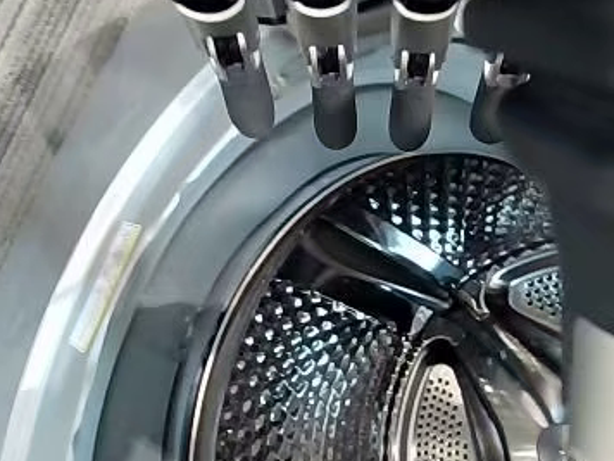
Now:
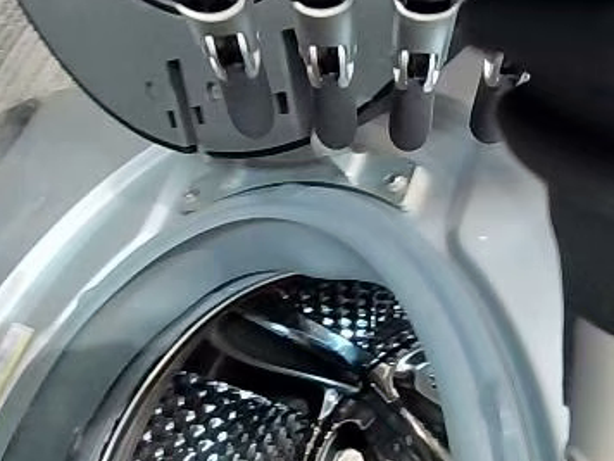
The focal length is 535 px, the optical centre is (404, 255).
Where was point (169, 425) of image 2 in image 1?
[269, 331]
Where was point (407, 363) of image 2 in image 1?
[500, 279]
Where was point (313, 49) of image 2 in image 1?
on the gripper
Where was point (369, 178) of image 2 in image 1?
hidden
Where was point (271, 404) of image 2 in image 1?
[362, 317]
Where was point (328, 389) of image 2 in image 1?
[418, 306]
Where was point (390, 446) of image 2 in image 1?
[483, 362]
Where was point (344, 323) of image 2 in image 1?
[433, 237]
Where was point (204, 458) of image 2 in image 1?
[302, 363]
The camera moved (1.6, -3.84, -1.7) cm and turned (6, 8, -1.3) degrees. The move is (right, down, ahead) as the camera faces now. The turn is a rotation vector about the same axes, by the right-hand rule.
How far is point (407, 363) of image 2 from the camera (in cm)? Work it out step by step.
Match in image 1: (500, 279)
Lens distortion: small
Corrected for the turn = (500, 279) rotated by (-6, -8, 1.3) degrees = (424, 336)
Disparity in y = 336 - 363 = -27 px
Pixels from centre = 336 - 255 = 81 px
Depth = (focal length * move down - pixels from centre * move ahead) / disparity = (535 * (-3.84) - 81 * (-1.7)) / (-27) = (-2054.4 - (-137.7)) / (-27) = -1916.7 / (-27) = 71.0 cm
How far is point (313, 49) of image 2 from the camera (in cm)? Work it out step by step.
Match in image 1: it moves with the camera, so can't triangulate
Depth by eye: about 15.8 cm
